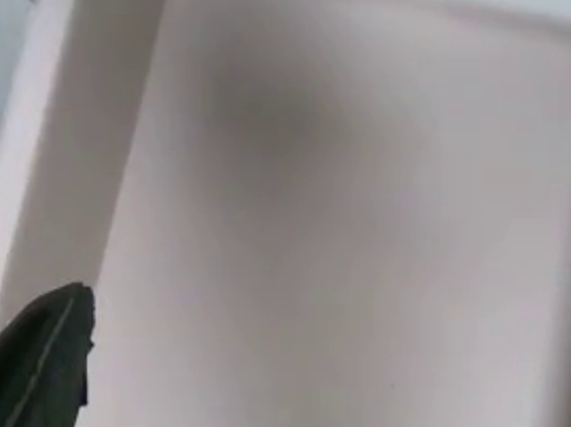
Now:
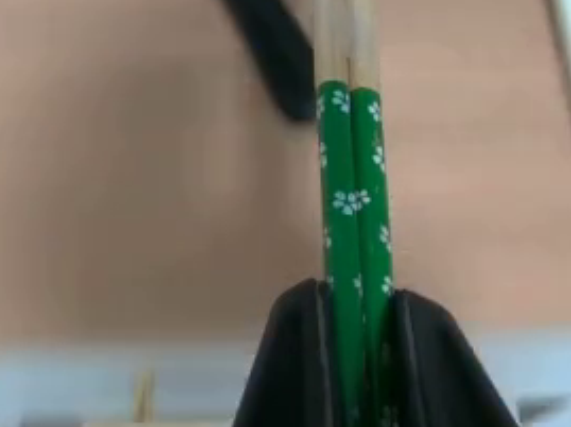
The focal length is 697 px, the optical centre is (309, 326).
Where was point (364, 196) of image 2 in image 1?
out of view
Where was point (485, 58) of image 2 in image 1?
out of view
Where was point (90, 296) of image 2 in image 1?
out of view
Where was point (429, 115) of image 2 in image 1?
out of view
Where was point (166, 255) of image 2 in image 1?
out of view
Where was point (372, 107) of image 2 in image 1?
out of view
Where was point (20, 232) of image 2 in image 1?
out of view
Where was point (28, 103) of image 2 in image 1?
out of view
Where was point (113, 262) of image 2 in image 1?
out of view
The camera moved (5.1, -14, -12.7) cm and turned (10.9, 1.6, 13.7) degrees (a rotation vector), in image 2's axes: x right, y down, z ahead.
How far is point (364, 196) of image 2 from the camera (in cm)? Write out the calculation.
Match in image 1: out of view, so can't triangulate
Estimated depth ≈ 13.9 cm
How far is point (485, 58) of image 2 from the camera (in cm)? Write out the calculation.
Match in image 1: out of view, so can't triangulate
Estimated depth ≈ 26.0 cm
